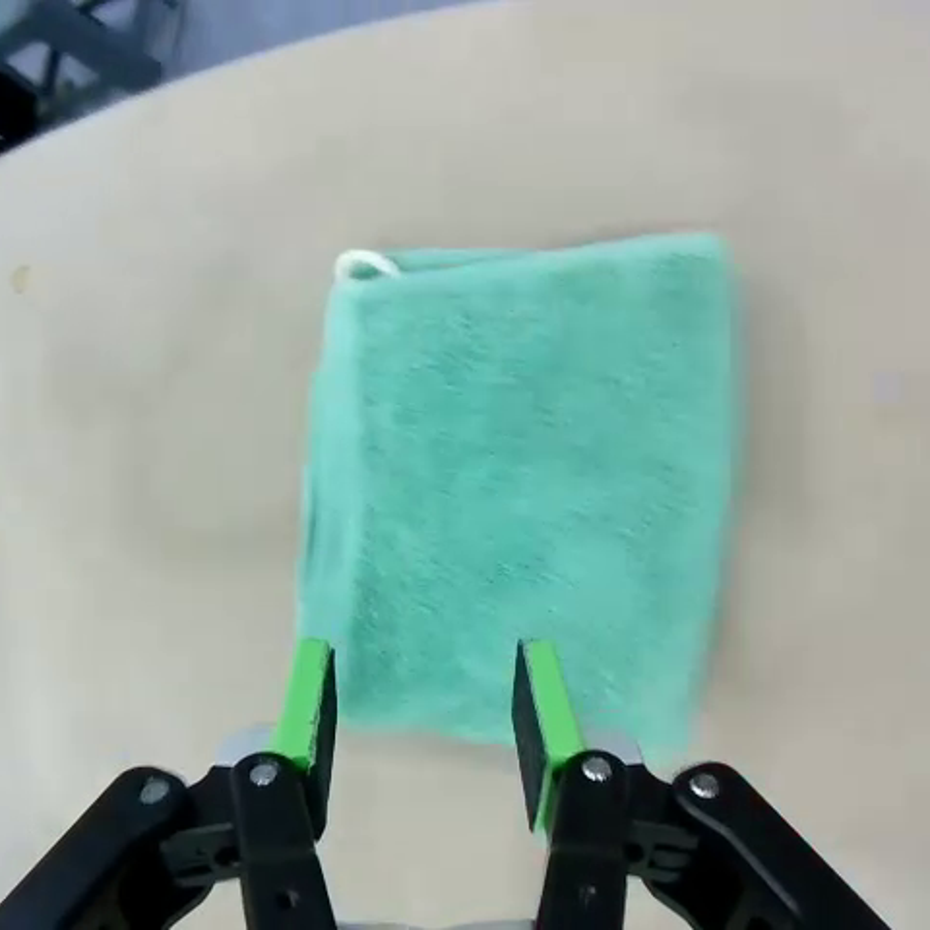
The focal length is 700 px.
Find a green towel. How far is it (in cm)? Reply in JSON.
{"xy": [522, 411], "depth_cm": 26.8}
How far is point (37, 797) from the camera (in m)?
0.41
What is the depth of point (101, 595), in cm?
36.7
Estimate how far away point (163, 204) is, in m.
0.34
